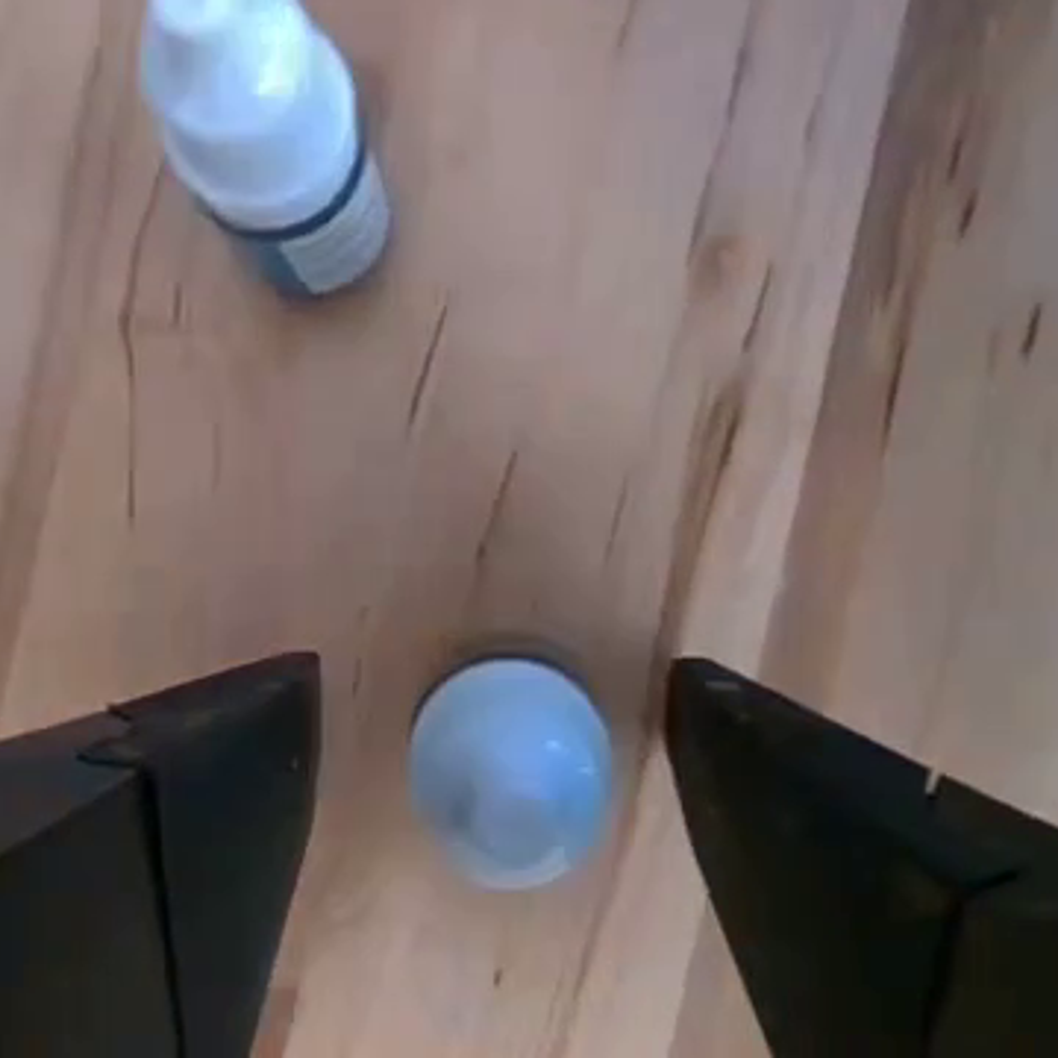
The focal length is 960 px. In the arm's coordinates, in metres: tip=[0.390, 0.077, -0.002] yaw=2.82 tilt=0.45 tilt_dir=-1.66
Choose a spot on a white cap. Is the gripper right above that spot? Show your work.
White cap: at (512, 765)
Going straight down, the gripper lands at: (510, 699)
Offset right in the picture ≈ 0.000 m
Offset up in the picture ≈ -0.004 m
Picture right, in the arm's axes = (cos(yaw), sin(yaw)) = (cos(2.82), sin(2.82)) = (-0.949, 0.316)
Picture up, in the arm's axes = (-sin(yaw), cos(yaw)) = (-0.316, -0.949)
Move = offset right × picture right + offset up × picture up = 0.000 × (-0.949, 0.316) + (-0.004) × (-0.316, -0.949) = (0.001, 0.004) m
Target = tip + move = (0.390, 0.077) + (0.001, 0.004) = (0.391, 0.081) m
Distance to move = √(0.001² + 0.004²) = 0.004 m
Lined up (within 0.02 m)? 0.004 < 0.02, so yes
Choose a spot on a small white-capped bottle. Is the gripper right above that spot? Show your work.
Small white-capped bottle: at (245, 74)
Going straight down, the gripper lands at: (510, 699)
Offset right in the picture ≈ -0.019 m
Offset up in the picture ≈ 0.051 m
Picture right, in the arm's axes = (cos(yaw), sin(yaw)) = (cos(2.82), sin(2.82)) = (-0.949, 0.316)
Picture up, in the arm's axes = (-sin(yaw), cos(yaw)) = (-0.316, -0.949)
Move = offset right × picture right + offset up × picture up = -0.019 × (-0.949, 0.316) + 0.051 × (-0.316, -0.949) = (0.002, -0.054) m
Target = tip + move = (0.390, 0.077) + (0.002, -0.054) = (0.392, 0.023) m
Distance to move = √(0.002² + (-0.054)²) = 0.054 m
Lined up (within 0.02 m)? 0.054 ≥ 0.02, so no
